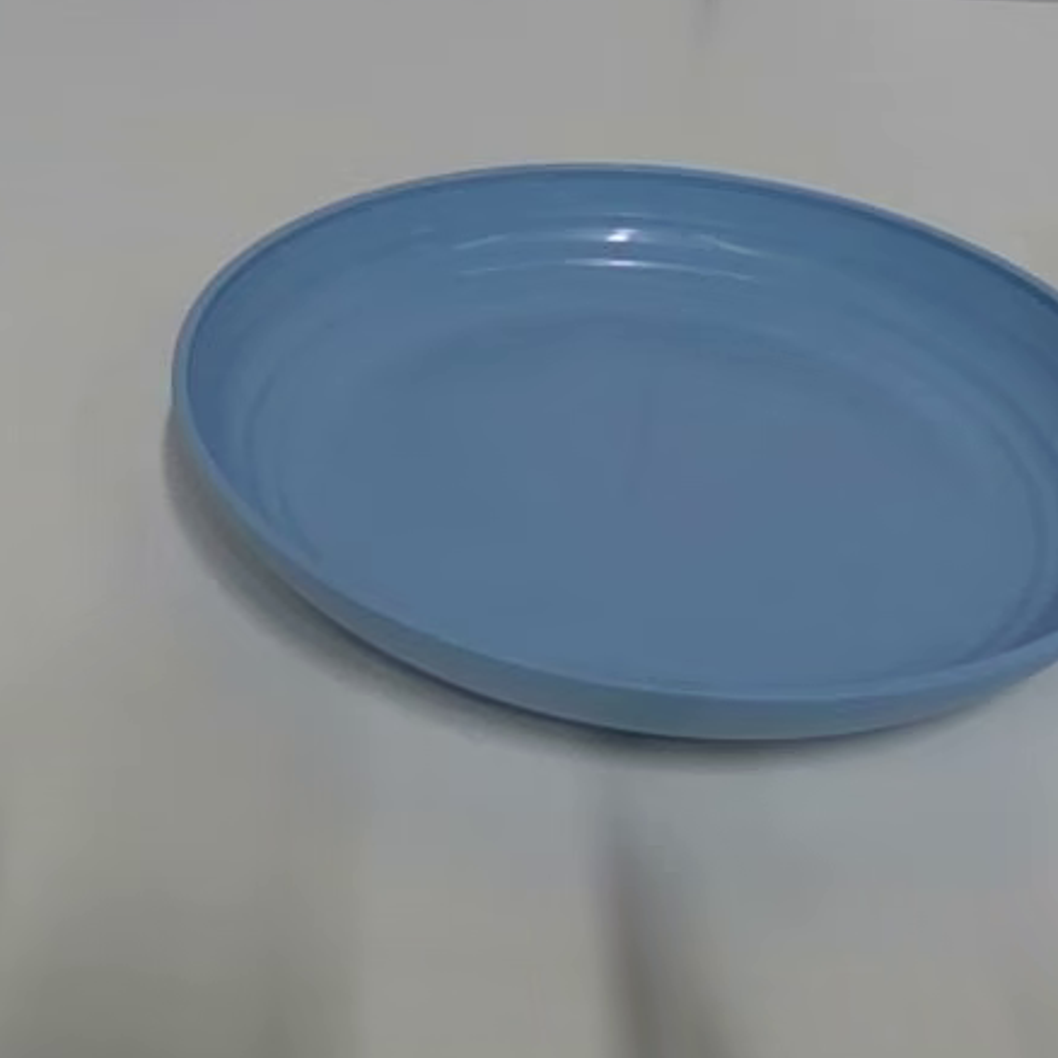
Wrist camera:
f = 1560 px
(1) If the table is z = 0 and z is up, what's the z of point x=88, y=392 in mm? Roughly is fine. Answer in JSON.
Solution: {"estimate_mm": 0}
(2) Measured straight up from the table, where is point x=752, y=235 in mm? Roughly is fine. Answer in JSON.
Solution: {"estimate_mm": 20}
